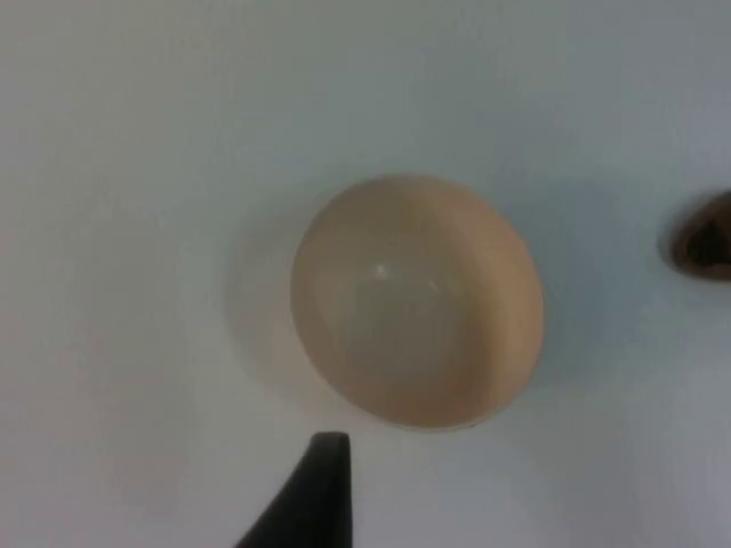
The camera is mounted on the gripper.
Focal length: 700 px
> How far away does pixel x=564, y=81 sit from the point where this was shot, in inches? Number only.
21.9
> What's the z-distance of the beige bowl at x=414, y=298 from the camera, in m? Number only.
0.448
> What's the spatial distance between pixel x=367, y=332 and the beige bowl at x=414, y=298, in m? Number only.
0.040
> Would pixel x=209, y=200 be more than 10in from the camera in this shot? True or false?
True.
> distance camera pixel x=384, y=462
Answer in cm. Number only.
41.0
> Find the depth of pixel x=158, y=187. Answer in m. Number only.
0.434
